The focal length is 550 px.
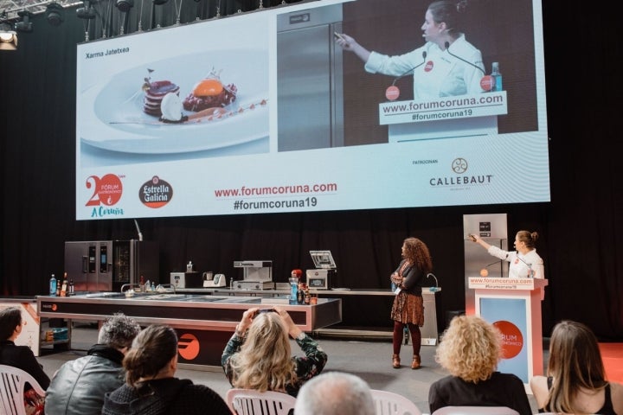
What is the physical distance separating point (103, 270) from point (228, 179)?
2465 mm

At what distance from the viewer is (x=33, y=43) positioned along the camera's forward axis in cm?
982

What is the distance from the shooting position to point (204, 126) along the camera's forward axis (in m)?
7.49

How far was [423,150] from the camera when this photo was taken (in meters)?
6.27

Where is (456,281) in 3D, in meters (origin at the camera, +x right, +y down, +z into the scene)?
(1.80, 0.92, 6.86)

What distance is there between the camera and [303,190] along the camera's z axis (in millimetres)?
6832

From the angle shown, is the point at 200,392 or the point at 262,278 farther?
the point at 262,278

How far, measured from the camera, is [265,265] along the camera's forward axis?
23.9 feet

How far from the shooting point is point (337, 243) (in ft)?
24.5

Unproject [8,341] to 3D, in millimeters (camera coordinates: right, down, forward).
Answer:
(-1643, 729, 2996)

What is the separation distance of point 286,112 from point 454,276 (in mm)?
2935

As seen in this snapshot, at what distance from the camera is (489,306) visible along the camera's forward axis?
422cm

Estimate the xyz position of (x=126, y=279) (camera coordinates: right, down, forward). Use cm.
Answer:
(-268, 105, 804)

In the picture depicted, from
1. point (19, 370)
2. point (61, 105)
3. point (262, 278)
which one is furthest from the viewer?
point (61, 105)

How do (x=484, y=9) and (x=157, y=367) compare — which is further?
(x=484, y=9)

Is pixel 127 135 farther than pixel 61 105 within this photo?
No

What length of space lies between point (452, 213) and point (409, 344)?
1.70 meters

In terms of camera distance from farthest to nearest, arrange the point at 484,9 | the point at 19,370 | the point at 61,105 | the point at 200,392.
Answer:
the point at 61,105 → the point at 484,9 → the point at 19,370 → the point at 200,392

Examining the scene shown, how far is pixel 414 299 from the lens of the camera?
5.10 m

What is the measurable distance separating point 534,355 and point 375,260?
3.37m

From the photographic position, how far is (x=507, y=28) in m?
6.03

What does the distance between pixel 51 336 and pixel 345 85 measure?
4.48 meters

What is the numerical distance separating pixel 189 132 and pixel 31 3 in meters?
3.78
